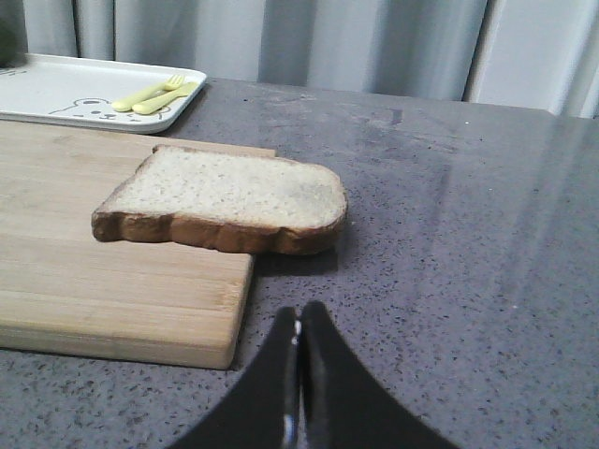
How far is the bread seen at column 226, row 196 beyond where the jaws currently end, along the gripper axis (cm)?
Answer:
16.8 cm ahead.
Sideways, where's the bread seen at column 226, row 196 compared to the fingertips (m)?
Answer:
Maybe 0.047 m left.
